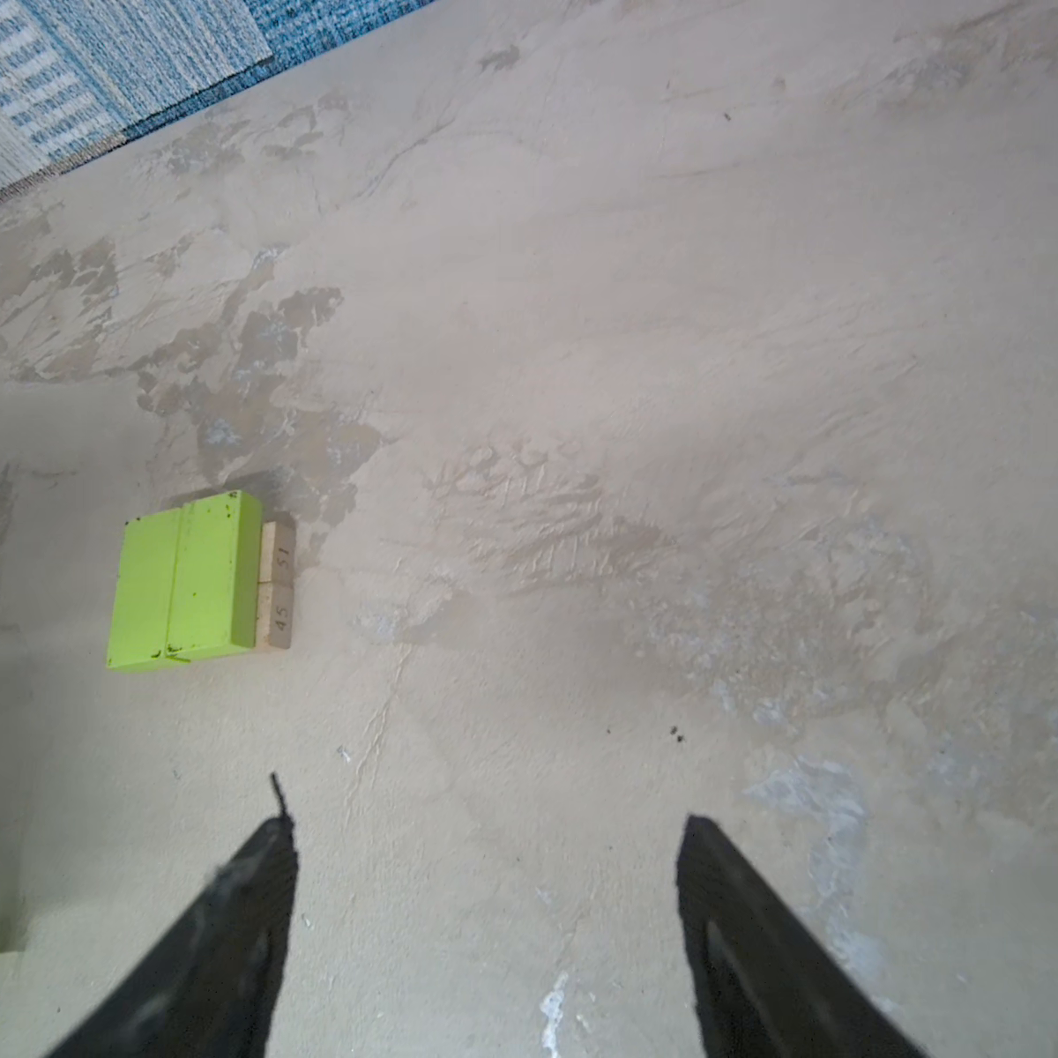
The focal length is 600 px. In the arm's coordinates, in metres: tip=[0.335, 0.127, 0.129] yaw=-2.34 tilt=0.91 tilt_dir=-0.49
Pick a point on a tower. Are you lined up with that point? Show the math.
Tower: pixel (187, 583)
Where the gripper would land, going straight down: (594, 822)
Offset right in the image: about -0.151 m
Offset up in the image: about 0.082 m
Image right, in the arm's axes = (cos(yaw), sin(yaw)) = (cos(-2.34), sin(-2.34)) = (-0.696, -0.718)
Image up, in the arm's axes = (-sin(yaw), cos(yaw)) = (0.718, -0.696)
Move = offset right * image right + offset up * image up = -0.151 * (-0.696, -0.718) + 0.082 * (0.718, -0.696) = (0.164, 0.051) m
Target = tip + move = (0.335, 0.127) + (0.164, 0.051) = (0.499, 0.178) m
Distance to move = sqrt(0.164^2 + 0.051^2) = 0.172 m
Lined up (within 0.02 m)? 0.172 >= 0.02, so no
